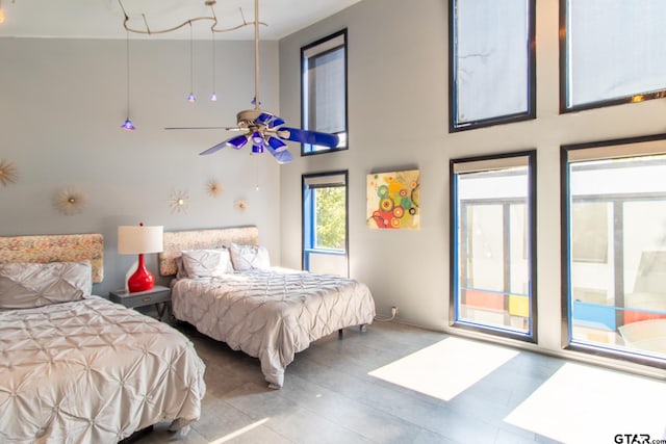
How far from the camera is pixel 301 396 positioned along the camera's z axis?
279 centimetres

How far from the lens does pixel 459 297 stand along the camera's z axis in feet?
13.7

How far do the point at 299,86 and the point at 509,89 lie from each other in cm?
311

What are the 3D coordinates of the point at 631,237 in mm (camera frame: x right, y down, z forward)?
(2737, 143, 3287)

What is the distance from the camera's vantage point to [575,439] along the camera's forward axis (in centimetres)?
223

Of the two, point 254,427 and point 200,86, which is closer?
point 254,427

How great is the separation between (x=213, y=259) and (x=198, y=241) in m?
0.46

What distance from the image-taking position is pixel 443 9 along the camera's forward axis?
13.4 feet

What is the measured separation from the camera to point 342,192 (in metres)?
5.23

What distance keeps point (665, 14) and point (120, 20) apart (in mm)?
5123

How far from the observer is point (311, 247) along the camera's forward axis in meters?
5.65

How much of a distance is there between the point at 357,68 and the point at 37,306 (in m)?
4.46

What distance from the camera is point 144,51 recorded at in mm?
4434

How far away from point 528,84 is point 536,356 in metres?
2.69

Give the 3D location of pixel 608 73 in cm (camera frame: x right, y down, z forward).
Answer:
(248, -134, 322)

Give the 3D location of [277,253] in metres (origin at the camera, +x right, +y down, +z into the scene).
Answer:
(-0.93, 0.52, 5.96)

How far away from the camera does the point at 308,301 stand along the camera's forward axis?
11.2 feet

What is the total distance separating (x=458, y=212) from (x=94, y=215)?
13.7 ft

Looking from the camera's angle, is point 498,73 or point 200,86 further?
point 200,86

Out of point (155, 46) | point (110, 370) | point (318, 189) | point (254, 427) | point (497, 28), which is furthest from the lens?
point (318, 189)

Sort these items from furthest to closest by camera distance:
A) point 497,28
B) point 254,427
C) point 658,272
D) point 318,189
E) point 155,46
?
point 318,189, point 155,46, point 497,28, point 658,272, point 254,427

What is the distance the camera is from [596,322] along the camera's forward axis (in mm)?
3445

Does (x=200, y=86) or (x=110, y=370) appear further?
(x=200, y=86)
